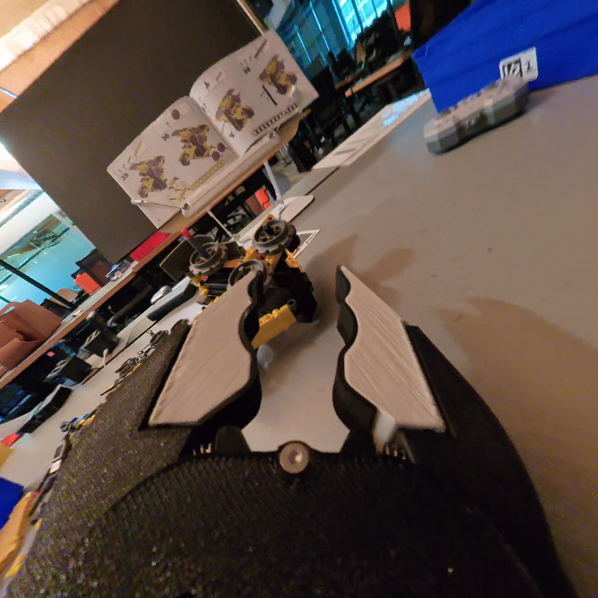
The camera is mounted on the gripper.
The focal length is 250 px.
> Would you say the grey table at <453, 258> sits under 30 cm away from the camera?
yes
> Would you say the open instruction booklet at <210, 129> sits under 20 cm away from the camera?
no
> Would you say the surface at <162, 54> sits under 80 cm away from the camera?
yes
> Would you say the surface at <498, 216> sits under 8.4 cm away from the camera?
no
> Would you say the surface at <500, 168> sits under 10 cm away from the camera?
no
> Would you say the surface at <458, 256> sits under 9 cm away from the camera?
no
